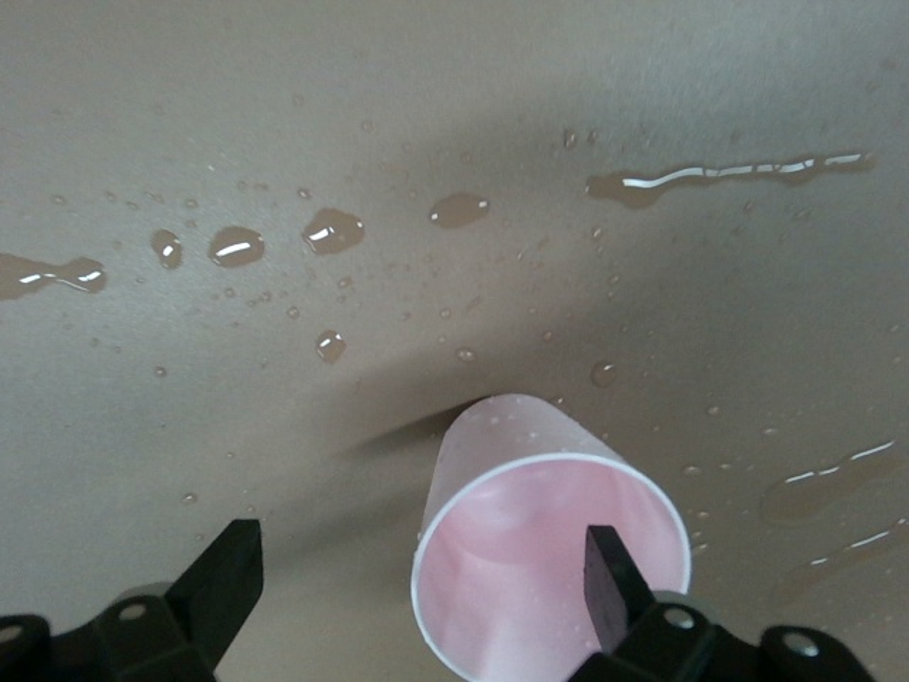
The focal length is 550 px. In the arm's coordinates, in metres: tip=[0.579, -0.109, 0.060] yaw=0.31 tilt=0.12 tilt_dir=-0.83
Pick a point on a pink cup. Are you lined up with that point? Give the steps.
Pink cup: pixel (521, 479)
Going straight down, the gripper lands at: (424, 555)
Error right in the picture ≈ 0.040 m
Error up in the picture ≈ -0.006 m (measured in the arm's xy plane; from this camera angle, the point appears above the landing spot)
Picture right, in the arm's axes = (cos(yaw), sin(yaw)) = (cos(0.31), sin(0.31)) = (0.952, 0.305)
Picture up, in the arm's axes = (-sin(yaw), cos(yaw)) = (-0.305, 0.952)
Move = error right · picture right + error up · picture up = 0.040 · (0.952, 0.305) + (-0.006) · (-0.305, 0.952) = (0.040, 0.006) m
Target = tip + move = (0.579, -0.109) + (0.040, 0.006) = (0.619, -0.103) m
Length of the move = √(0.040² + 0.006²) = 0.040 m
Lined up (within 0.02 m)? 0.040 ≥ 0.02, so no
